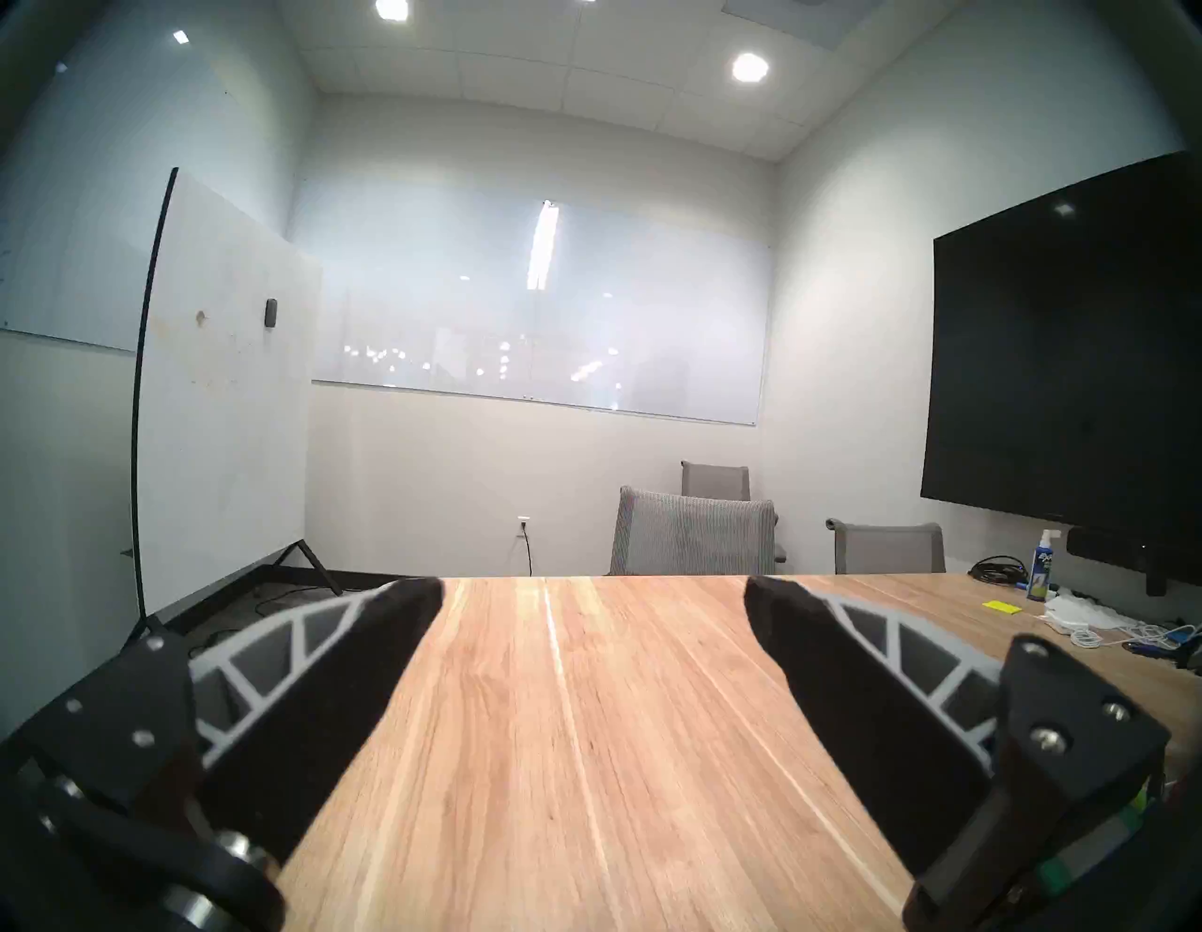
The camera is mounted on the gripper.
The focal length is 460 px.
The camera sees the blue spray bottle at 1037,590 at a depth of 94.1 centimetres.
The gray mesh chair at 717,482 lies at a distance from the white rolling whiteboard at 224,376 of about 258.0 centimetres.
